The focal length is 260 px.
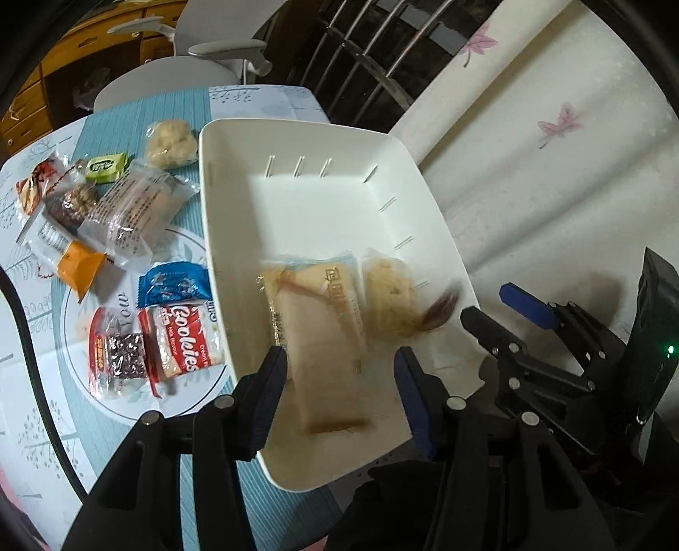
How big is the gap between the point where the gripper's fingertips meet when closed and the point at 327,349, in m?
0.091

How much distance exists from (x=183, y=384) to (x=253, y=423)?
17.3 centimetres

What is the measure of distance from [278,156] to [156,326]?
22.4cm

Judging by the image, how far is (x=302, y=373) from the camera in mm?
203

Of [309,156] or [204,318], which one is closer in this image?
[204,318]

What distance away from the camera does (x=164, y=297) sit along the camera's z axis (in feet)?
0.636

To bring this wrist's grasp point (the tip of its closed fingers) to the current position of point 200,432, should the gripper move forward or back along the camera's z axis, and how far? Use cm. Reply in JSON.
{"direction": "back", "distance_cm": 7.2}

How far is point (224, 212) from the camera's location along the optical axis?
25.9 centimetres

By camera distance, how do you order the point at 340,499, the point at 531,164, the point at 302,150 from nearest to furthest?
the point at 531,164, the point at 340,499, the point at 302,150

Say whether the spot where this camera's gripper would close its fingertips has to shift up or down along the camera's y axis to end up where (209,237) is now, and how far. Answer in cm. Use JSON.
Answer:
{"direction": "up", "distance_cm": 6.9}

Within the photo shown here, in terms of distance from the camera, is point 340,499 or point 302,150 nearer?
point 340,499

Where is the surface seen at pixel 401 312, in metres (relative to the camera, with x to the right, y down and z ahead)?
(0.070, 0.027, 0.280)

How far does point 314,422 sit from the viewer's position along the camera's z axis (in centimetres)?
19.6

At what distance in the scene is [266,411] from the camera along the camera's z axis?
0.277 feet

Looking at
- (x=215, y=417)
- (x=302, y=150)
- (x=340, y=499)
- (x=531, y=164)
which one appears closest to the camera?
(x=215, y=417)

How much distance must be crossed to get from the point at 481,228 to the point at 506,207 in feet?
0.129

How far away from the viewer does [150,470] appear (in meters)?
0.043

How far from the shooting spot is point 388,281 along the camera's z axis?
0.936 ft

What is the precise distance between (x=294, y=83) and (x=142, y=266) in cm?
93.4

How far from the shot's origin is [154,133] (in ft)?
0.705

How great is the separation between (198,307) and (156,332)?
4.6 cm

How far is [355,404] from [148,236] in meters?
0.243

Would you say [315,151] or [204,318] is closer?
[204,318]

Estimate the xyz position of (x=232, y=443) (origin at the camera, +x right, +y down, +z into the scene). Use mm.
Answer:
(-31, 46, 63)

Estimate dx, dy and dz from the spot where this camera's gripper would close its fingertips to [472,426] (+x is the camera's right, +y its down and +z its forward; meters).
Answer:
(0.039, 0.005, -0.070)

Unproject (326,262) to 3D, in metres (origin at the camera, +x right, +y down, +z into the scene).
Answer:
(-0.011, -0.026, 0.266)

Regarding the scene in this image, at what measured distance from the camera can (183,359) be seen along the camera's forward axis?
192 millimetres
